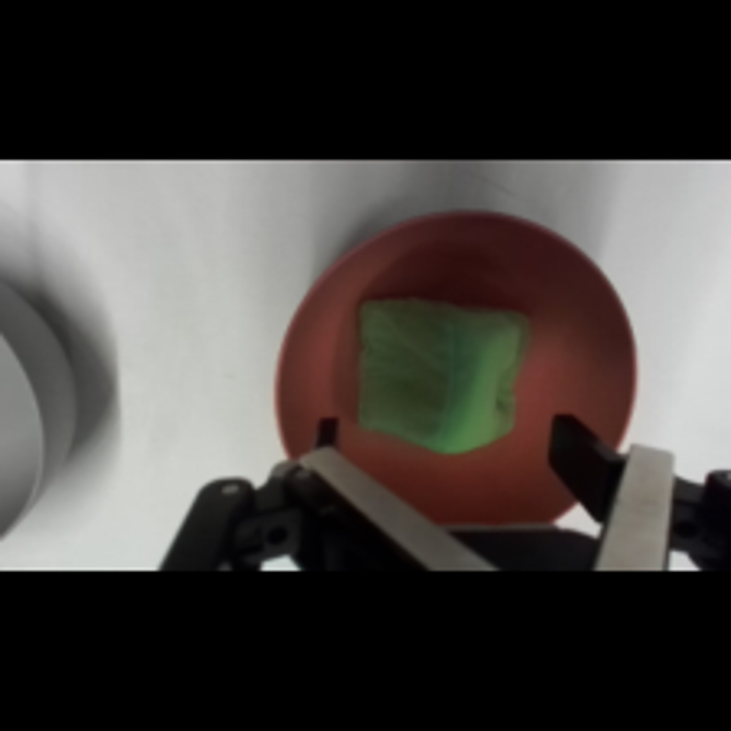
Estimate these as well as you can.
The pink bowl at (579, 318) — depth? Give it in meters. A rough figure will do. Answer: Close to 0.20 meters.
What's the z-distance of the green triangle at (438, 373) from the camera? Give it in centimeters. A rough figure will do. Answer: 21 centimeters from the camera.
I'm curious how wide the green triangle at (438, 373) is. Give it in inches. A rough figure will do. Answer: It's about 4 inches across.
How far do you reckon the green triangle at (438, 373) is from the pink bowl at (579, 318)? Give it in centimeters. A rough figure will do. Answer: It comes to 8 centimeters.
